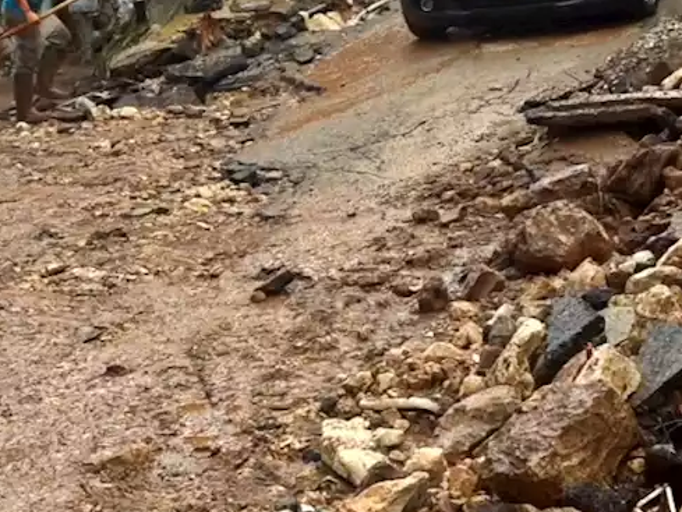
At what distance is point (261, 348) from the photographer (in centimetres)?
624

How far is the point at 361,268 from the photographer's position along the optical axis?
718cm

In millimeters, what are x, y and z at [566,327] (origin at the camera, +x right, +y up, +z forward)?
(735, -231, 5197)

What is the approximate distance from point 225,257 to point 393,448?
9.84 feet

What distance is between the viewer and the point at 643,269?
5.74m

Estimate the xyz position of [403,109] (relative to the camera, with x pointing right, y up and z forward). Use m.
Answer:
(0.41, 0.96, 10.59)

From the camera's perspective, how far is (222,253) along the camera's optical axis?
7.91 m

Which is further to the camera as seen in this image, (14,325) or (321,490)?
(14,325)

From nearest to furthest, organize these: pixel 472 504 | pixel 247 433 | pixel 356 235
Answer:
pixel 472 504 → pixel 247 433 → pixel 356 235

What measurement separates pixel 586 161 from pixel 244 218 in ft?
6.14

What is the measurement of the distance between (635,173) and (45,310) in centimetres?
267

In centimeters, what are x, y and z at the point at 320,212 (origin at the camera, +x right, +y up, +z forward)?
(-11, 23, 857)

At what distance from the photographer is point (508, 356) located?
517 cm

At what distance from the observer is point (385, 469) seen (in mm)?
4674

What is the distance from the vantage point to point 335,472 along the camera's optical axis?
4.86m

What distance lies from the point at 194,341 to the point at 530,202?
77.9 inches

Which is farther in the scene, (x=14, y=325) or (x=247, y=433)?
(x=14, y=325)

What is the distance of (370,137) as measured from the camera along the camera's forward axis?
1012 cm

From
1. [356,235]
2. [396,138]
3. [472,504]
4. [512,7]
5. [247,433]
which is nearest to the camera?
[472,504]

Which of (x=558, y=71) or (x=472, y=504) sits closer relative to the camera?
(x=472, y=504)

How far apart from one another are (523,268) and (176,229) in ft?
8.40

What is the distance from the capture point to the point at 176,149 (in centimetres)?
1092

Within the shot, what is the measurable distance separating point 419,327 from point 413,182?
2.63 m
